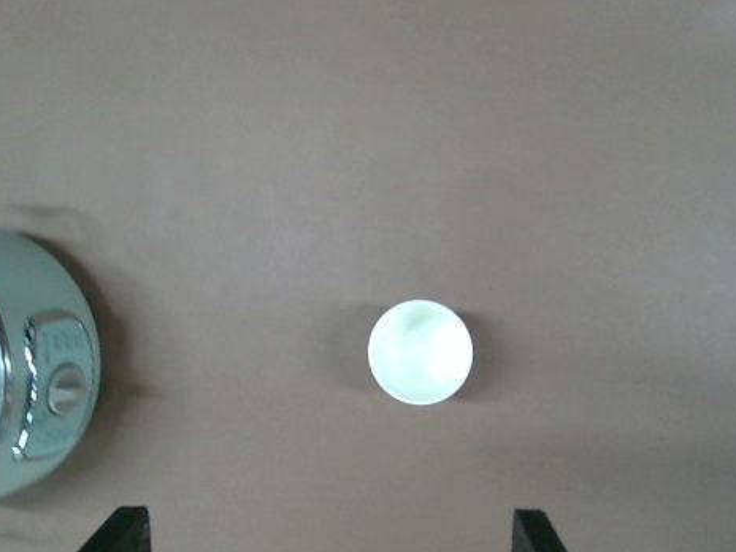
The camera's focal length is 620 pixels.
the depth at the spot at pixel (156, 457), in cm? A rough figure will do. Roughly 56cm from the viewpoint.
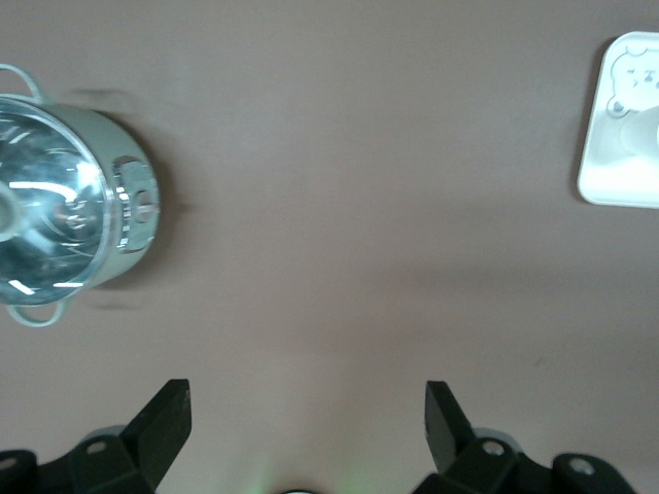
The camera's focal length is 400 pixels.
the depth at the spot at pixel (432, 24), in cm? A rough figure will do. Roughly 52cm from the viewpoint.
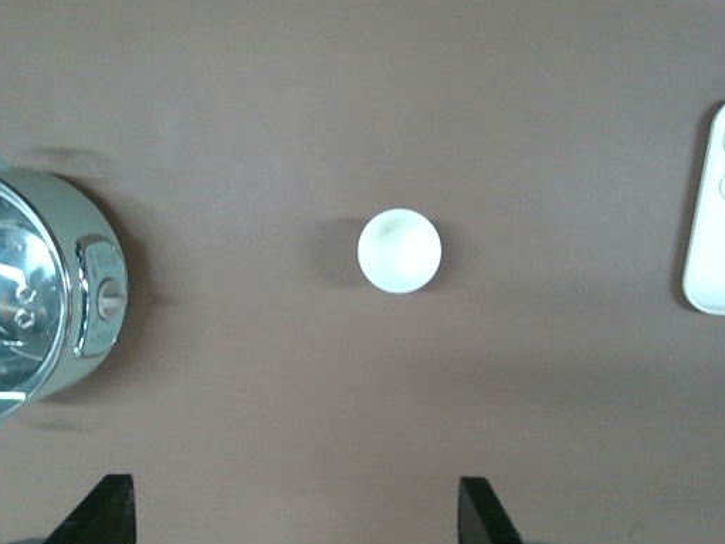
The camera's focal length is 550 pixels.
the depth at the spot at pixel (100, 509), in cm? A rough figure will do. Roughly 12cm from the viewpoint.
